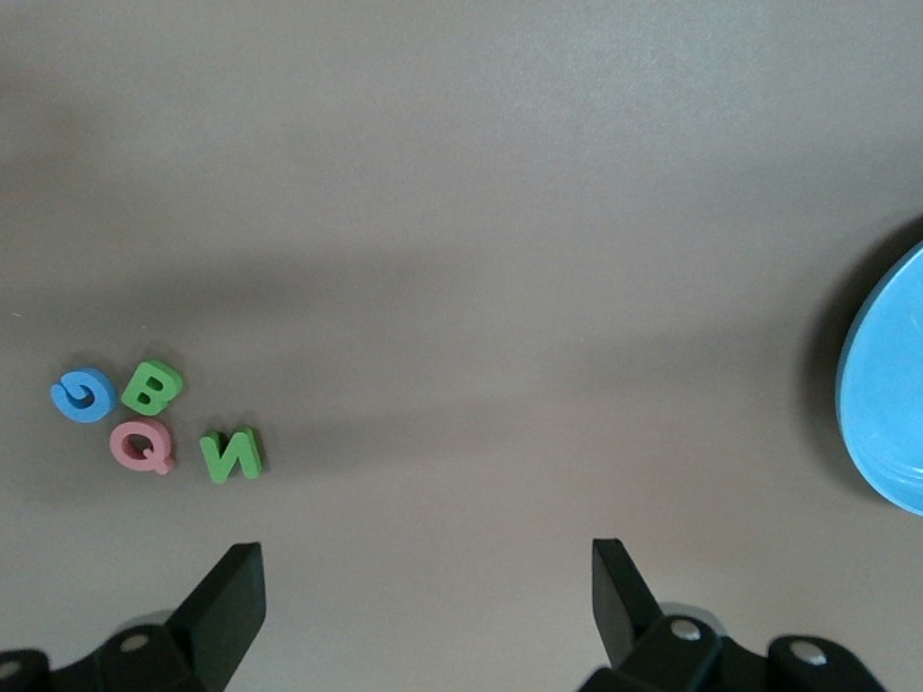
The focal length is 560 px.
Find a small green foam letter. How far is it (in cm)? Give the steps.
Position in the image: (241, 450)
Endpoints: (205, 459), (258, 451)
Apparent size = sqrt((258 - 205)**2 + (459 - 451)**2) = 54 px
Actual size ~ 3.1 cm
Distance from the camera = focal length * actual size / apparent size = 560 * 3.1 / 54 = 32.1 cm
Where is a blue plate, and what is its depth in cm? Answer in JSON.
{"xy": [880, 378], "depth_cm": 32.8}
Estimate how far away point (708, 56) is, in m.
0.279
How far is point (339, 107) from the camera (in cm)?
28.3
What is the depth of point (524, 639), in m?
0.387
